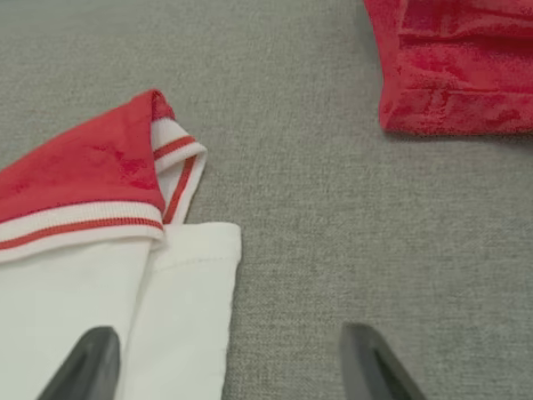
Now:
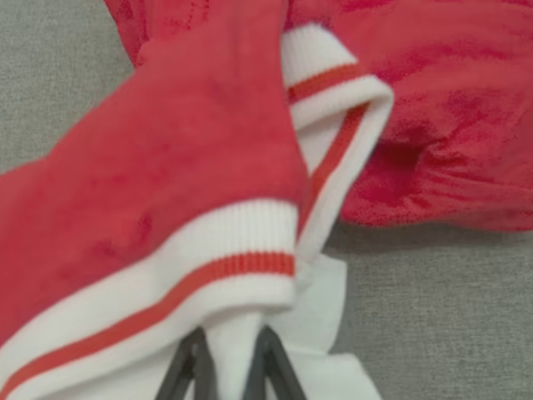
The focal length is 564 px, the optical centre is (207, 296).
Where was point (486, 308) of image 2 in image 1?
out of view
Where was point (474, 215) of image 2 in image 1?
out of view
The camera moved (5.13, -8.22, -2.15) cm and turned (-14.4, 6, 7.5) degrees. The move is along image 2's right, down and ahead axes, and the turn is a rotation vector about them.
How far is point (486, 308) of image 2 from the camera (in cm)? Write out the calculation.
In image 1: out of view, so can't triangulate
Depth ≈ 17.9 cm
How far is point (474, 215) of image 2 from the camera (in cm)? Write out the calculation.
In image 1: out of view, so can't triangulate
Depth ≈ 16.9 cm
